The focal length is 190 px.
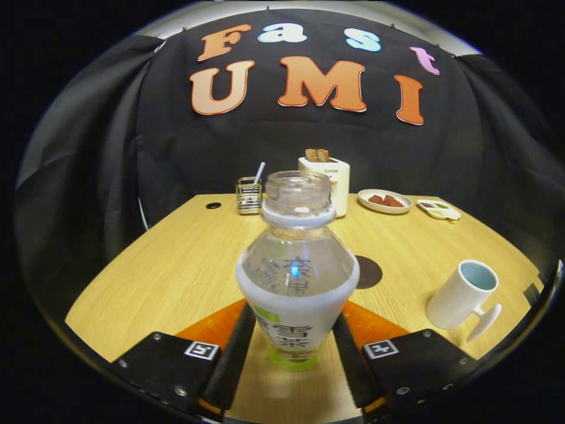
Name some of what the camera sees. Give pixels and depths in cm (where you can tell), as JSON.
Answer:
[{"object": "dark round coaster", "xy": [369, 272], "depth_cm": 31.0}, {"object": "white cup", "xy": [461, 294]}, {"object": "metal cutlery holder", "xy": [248, 195], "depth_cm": 56.1}, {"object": "small dish", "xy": [440, 209], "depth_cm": 54.1}, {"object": "white toaster", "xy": [334, 175]}, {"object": "clear plastic bottle", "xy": [296, 265]}]

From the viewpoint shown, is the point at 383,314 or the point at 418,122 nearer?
the point at 383,314

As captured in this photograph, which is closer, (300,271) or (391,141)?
(300,271)

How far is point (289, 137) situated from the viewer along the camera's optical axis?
2.349 ft

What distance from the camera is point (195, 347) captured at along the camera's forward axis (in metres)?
0.063

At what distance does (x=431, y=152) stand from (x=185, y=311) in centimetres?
113.4

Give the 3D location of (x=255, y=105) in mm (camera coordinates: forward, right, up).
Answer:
(661, -113, 493)

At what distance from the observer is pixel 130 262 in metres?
0.319

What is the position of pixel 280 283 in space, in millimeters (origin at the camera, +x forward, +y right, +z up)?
(81, -1, -37)

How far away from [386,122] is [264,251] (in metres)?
0.879

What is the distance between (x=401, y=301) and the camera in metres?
0.234

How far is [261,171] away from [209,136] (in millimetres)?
345

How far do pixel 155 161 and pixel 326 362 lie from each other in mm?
978

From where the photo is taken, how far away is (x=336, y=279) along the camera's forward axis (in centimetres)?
8.3

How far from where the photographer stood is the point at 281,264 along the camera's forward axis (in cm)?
8.4

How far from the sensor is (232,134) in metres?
0.714

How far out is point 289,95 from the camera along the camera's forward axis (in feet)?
2.108

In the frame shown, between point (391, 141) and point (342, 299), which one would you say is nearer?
point (342, 299)
